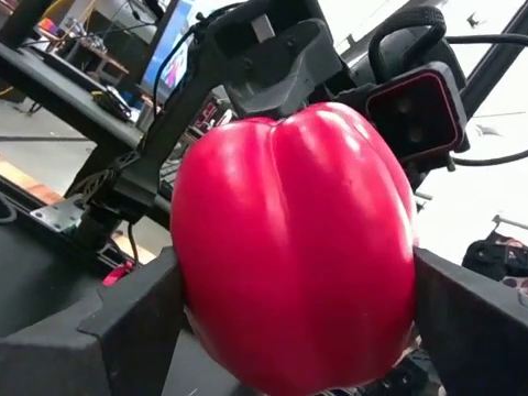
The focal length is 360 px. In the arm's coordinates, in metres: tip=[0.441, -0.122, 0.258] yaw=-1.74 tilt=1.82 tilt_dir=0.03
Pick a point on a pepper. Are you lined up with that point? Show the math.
Pepper: at (294, 238)
Going straight down, the gripper lands: below the image
Error right in the image ≈ -0.009 m
Error up in the image ≈ -0.022 m (as if seen from straight overhead; perspective puts the point's pixel above the landing spot)
Image right, in the arm's axes = (cos(yaw), sin(yaw)) = (cos(-1.74), sin(-1.74)) = (-0.168, -0.986)
Image up, in the arm's axes = (-sin(yaw), cos(yaw)) = (0.986, -0.168)
Move = error right × image right + error up × image up = -0.009 × (-0.168, -0.986) + (-0.022) × (0.986, -0.168) = (-0.020, 0.013) m
Target = tip + move = (0.441, -0.122) + (-0.020, 0.013) = (0.421, -0.109) m
Length of the move = √((-0.020)² + 0.013²) = 0.024 m
Lined up (within 0.02 m)? 0.024 ≥ 0.02, so no
